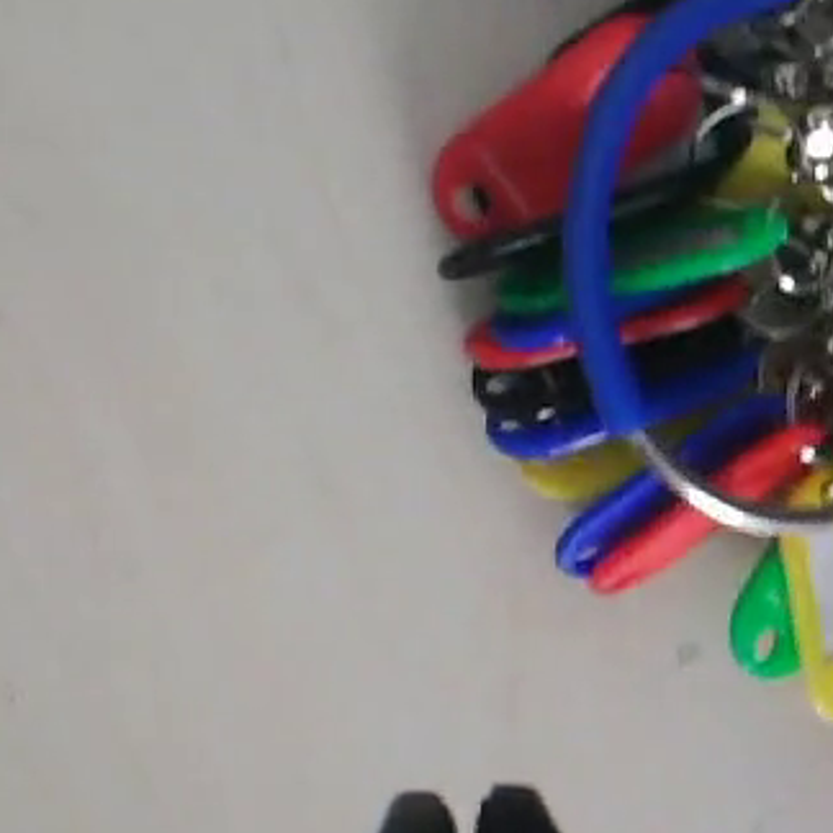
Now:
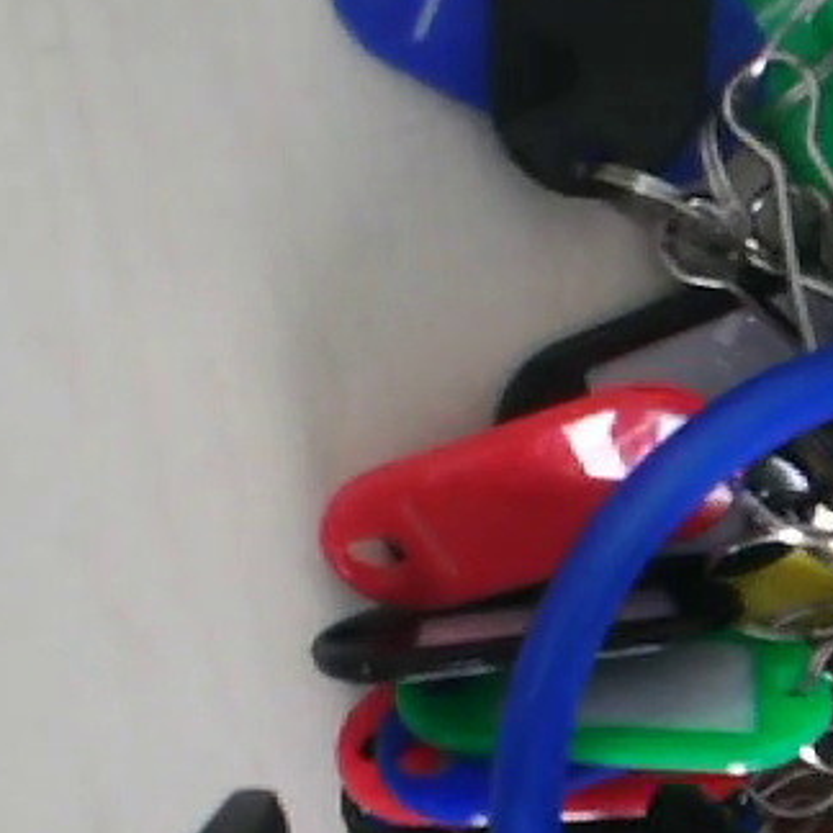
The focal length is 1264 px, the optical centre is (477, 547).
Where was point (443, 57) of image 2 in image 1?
out of view
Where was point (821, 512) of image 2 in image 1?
[755, 98]
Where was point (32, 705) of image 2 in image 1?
[252, 365]
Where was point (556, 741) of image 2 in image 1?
[601, 251]
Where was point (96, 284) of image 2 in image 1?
[263, 55]
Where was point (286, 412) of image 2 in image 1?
[394, 127]
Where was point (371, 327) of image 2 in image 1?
[442, 59]
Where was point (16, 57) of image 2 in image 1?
out of view
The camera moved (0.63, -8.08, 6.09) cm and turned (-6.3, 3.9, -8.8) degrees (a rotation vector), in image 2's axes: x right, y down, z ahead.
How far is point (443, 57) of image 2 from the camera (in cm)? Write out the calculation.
Match in image 1: out of view, so can't triangulate
Depth ~ 12.9 cm
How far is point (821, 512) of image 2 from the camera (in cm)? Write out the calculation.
Match in image 1: (755, 98)
Lens distortion: small
Corrected for the turn = (755, 98) rotated by (6.3, -3.9, 8.8) degrees = (754, -13)
Shift in y = -13 - 512 = -525 px
Pixels from centre = -13 - 547 = -560 px
Depth = (focal length * move down - pixels from centre * move ahead) / shift = (1264 * (-8.08) - (-560) * 6.09) / (-525) = (-10213.12 - (-3410.4)) / (-525) = -6802.72 / (-525) = 13.0 cm
